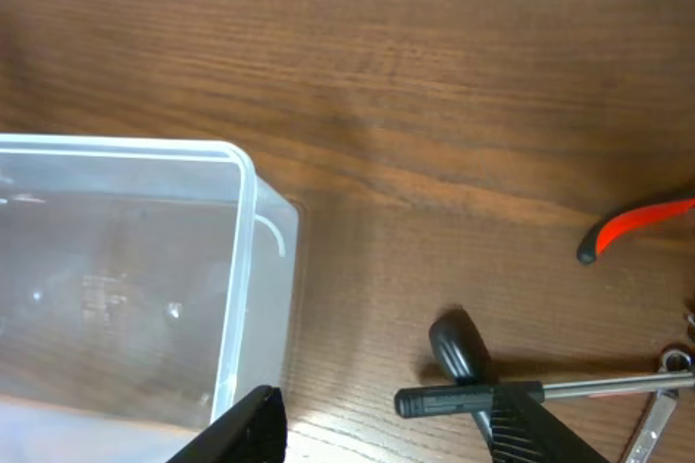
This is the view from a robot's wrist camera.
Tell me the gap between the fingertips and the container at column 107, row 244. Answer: about 33.2 cm
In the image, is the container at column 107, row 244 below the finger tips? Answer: no
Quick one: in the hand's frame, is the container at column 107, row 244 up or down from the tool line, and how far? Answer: 7.2 cm down
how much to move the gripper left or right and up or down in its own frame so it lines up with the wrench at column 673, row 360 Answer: 16.8 cm to the right; 9.8 cm down
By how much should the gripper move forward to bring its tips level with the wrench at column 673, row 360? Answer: about 14.8 cm
